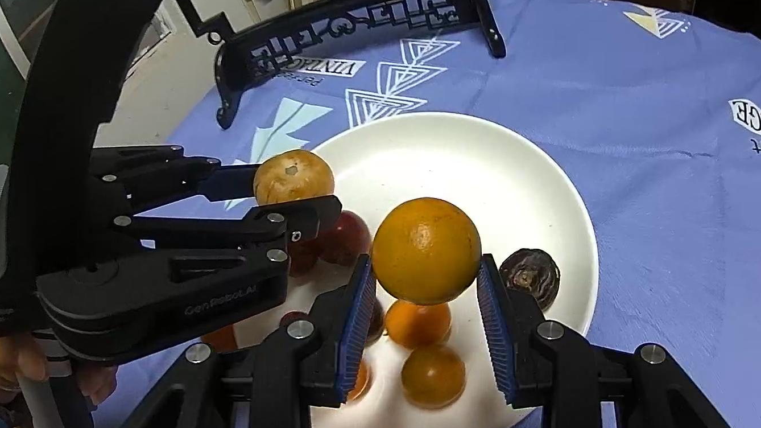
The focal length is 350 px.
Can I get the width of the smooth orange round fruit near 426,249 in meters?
0.034 meters.
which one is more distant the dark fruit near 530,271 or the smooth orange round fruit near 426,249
The dark fruit.
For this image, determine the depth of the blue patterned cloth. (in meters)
0.252 meters.
